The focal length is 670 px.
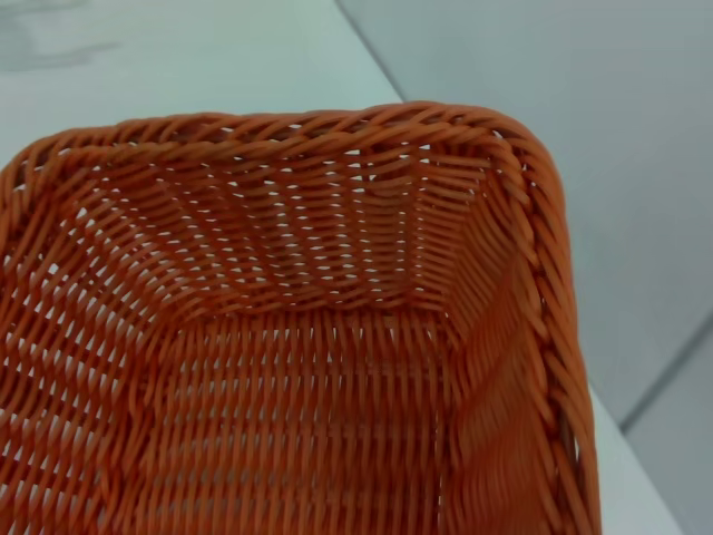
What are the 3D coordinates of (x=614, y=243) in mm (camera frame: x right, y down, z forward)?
(122, -13, 332)

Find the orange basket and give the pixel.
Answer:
[291, 368]

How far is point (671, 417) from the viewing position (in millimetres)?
325

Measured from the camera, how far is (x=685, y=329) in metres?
0.30

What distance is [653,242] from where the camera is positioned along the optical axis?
308mm

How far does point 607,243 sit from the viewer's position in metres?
0.34

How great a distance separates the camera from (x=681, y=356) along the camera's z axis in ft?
1.01

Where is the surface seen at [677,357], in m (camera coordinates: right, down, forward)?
(0.143, 0.040, 0.311)

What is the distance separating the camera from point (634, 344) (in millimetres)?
337

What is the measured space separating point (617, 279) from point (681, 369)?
5.1 centimetres

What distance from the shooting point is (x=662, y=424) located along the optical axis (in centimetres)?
33.2

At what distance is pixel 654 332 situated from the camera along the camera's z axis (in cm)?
32.1
